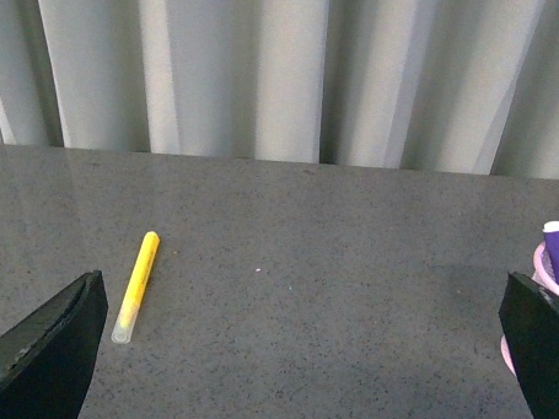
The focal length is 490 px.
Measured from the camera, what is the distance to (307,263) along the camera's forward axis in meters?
0.499

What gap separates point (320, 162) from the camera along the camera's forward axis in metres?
0.729

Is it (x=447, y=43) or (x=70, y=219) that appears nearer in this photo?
(x=70, y=219)

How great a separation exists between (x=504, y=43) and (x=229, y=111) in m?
0.349

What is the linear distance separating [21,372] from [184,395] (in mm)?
318

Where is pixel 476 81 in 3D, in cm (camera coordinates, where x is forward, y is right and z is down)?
(62.8, 25.0, -16.3)

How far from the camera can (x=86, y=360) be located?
0.091 m

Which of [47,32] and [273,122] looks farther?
[273,122]

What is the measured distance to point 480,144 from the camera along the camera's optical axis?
2.201 ft

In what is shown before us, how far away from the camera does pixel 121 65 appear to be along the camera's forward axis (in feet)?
2.047

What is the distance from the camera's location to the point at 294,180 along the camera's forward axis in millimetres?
643

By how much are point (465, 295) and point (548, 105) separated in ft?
1.119

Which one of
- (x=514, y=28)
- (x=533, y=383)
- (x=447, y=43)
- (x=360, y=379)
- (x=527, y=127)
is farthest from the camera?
(x=527, y=127)

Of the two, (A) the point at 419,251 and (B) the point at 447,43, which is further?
(B) the point at 447,43

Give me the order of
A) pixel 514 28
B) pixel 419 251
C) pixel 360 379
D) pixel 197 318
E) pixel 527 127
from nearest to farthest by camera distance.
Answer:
pixel 360 379 < pixel 197 318 < pixel 419 251 < pixel 514 28 < pixel 527 127

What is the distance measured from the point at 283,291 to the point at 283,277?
2.0 cm

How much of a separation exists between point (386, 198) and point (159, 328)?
0.332 m

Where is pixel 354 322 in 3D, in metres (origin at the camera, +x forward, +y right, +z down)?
(0.437, 0.065, 0.099)

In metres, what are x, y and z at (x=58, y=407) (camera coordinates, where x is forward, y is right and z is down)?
(0.081, -0.037, 0.033)

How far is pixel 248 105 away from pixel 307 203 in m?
0.167

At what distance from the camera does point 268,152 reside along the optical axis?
68.3 cm

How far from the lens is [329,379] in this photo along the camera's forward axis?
386 mm

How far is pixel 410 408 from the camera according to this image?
1.216 ft
